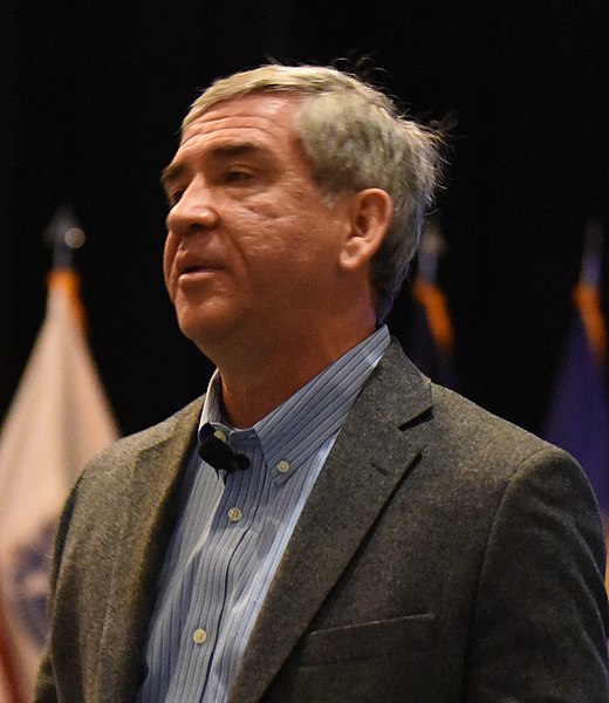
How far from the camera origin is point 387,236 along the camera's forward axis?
381 cm

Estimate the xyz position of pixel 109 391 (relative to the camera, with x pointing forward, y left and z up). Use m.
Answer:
(8.16, 0.66, -0.14)

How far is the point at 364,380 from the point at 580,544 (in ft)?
1.84

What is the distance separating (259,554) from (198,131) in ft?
2.45

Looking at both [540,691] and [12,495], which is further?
[12,495]

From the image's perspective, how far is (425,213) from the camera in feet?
13.5

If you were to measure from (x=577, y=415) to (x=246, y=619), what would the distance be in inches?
174

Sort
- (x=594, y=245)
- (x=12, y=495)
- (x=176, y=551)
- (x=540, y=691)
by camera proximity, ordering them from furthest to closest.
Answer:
1. (x=594, y=245)
2. (x=12, y=495)
3. (x=176, y=551)
4. (x=540, y=691)

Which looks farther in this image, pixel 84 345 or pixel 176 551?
pixel 84 345

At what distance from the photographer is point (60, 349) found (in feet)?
23.5

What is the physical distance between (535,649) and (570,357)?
15.4 feet

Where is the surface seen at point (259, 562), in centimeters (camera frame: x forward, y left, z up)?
(327, 6, -29)

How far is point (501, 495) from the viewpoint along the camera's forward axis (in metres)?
3.09

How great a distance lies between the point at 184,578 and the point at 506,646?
58cm

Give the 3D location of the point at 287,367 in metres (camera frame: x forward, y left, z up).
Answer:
(3.56, 0.02, -0.02)

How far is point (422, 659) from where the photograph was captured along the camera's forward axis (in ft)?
9.81

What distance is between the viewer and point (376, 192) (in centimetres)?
371

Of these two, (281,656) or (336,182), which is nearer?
(281,656)

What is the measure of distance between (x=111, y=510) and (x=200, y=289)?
1.37 ft

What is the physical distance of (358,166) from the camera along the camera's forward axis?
3686 mm

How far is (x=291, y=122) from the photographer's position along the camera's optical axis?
11.9 feet

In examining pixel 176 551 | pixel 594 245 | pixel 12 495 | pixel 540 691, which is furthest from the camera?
pixel 594 245

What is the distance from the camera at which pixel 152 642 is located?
132 inches
